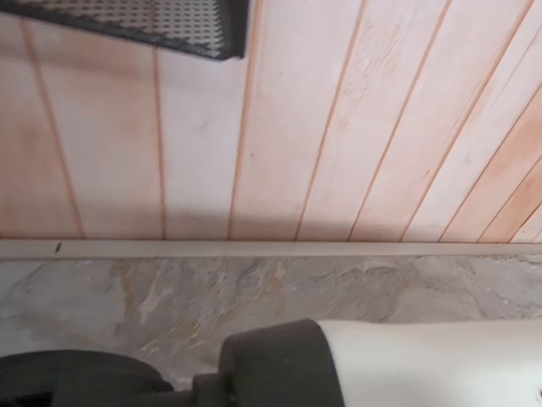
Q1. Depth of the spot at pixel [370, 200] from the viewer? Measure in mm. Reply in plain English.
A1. The camera sees the spot at pixel [370, 200] at a depth of 429 mm.

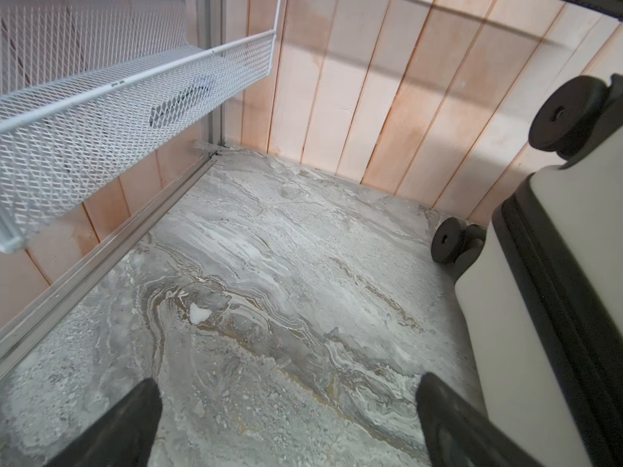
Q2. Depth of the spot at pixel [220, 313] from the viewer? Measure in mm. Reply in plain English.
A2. The camera sees the spot at pixel [220, 313] at a depth of 243 mm.

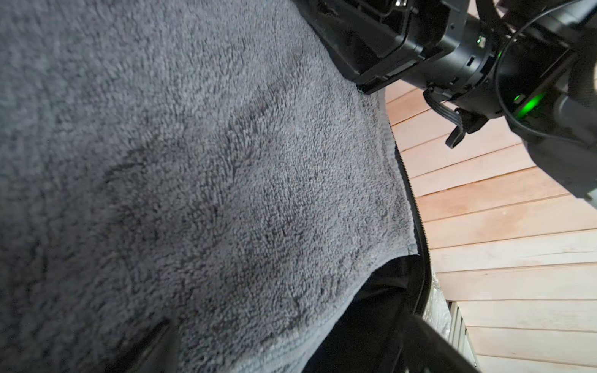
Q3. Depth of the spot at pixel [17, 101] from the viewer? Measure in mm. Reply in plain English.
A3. The camera sees the spot at pixel [17, 101] at a depth of 64 mm.

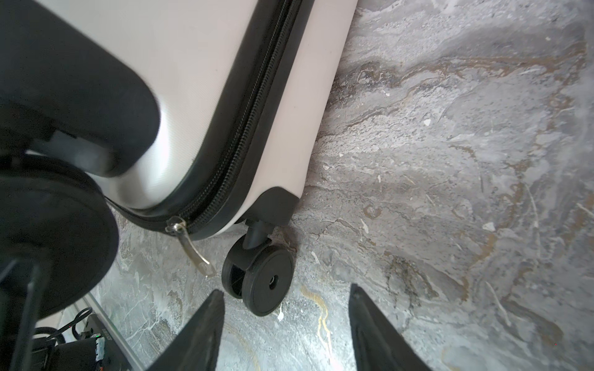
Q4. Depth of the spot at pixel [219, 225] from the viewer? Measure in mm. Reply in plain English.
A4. The camera sees the spot at pixel [219, 225] at a depth of 133 mm.

